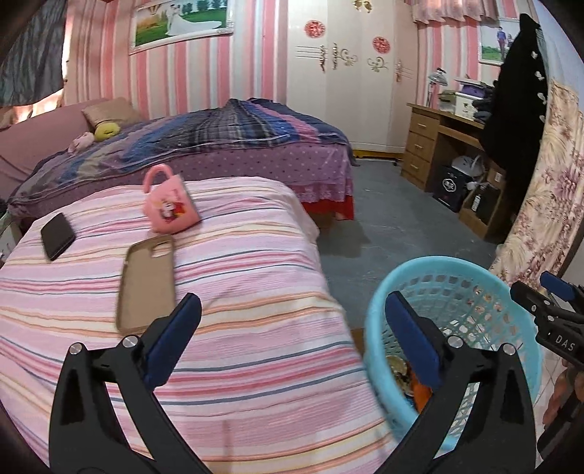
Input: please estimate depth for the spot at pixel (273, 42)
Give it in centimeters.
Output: 197.6
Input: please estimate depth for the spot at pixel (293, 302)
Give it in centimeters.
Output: 21.1
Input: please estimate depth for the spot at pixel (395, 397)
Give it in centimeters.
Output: 11.8
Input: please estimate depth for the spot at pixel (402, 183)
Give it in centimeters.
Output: 184.3
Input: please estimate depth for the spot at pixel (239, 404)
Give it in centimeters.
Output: 12.7
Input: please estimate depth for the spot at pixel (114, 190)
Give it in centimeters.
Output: 37.7
